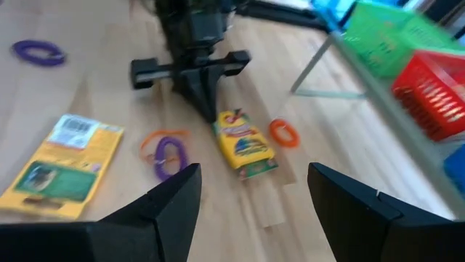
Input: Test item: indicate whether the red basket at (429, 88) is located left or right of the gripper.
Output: Right
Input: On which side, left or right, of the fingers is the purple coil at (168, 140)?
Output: Left
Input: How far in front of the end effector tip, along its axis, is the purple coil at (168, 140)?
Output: 0.179 m
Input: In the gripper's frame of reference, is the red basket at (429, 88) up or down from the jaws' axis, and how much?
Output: Up 0.005 m
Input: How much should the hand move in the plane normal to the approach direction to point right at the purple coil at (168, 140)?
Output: Left 0.099 m, down 0.063 m
